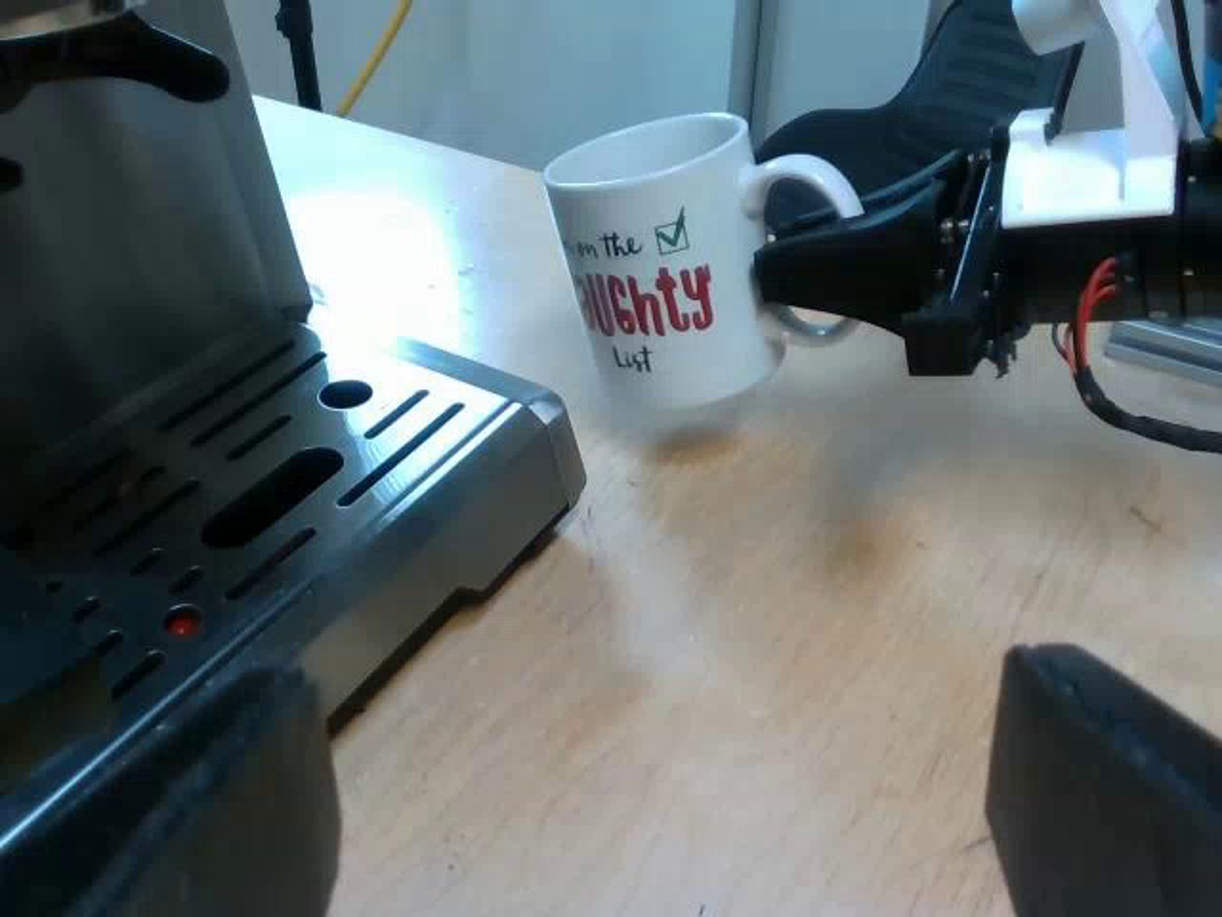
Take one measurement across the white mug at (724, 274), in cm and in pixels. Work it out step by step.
Actual span ≈ 11.0 cm
Endpoints: (681, 117), (755, 382)
Apparent span = √((755 - 681)² + (382 - 117)²) = 275 px
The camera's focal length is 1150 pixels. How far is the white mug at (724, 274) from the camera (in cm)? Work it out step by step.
Depth = focal length × actual span / apparent span = 1150 × 11.0 / 275 = 46.0 cm
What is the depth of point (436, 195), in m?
0.681
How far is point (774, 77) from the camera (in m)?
1.301
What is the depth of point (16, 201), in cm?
34.6
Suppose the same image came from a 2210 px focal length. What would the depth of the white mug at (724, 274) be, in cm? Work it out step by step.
Depth = focal length × actual span / apparent span = 2210 × 11.0 / 275 = 88.4 cm
